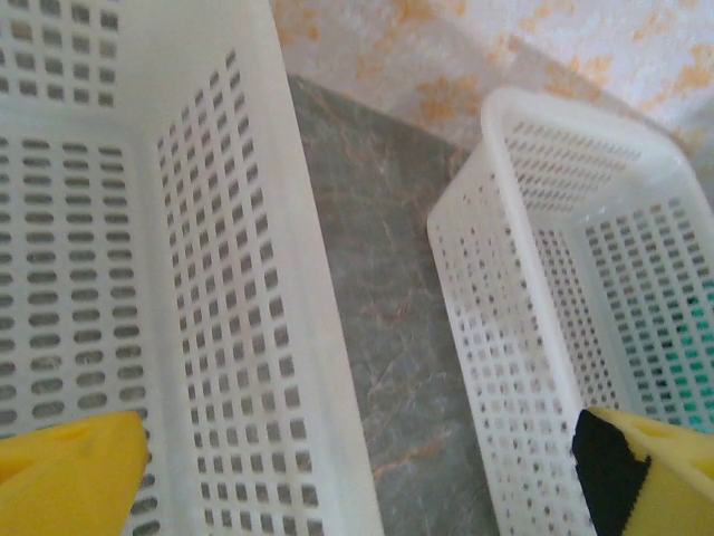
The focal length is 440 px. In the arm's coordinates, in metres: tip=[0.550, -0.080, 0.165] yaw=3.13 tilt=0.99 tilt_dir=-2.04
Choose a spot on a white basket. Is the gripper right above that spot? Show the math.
White basket: at (571, 231)
Going straight down, the gripper lands at: (201, 441)
Error right in the image ≈ 0.328 m
Error up in the image ≈ 0.191 m
Image right, in the arm's axes = (cos(yaw), sin(yaw)) = (cos(3.13), sin(3.13)) = (-1.000, 0.012)
Image up, in the arm's axes = (-sin(yaw), cos(yaw)) = (-0.012, -1.000)
Move = error right * image right + error up * image up = 0.328 * (-1.000, 0.012) + 0.191 * (-0.012, -1.000) = (-0.330, -0.187) m
Goal = tip + move = (0.550, -0.080) + (-0.330, -0.187) = (0.220, -0.267) m
Distance to move = sqrt((-0.330)^2 + (-0.187)^2) = 0.379 m
Lined up (within 0.02 m)? 0.379 >= 0.02, so no
